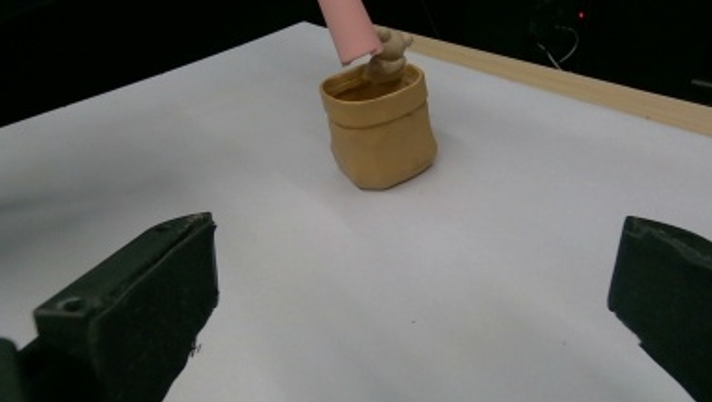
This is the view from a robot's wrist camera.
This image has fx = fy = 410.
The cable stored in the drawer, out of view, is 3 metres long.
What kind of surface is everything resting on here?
It's a plain white tabletop with a light wood-coloured strip along the far edge.

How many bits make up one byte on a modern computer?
Eight bits

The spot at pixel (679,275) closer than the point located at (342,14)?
yes

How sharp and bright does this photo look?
Slightly soft and rather dim

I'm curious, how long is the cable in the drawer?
3 metres

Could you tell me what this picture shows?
Two dark gripper jaws frame a white table holding a tan, sack-shaped pot with a small beige figure at its rim and a pink object just above it.

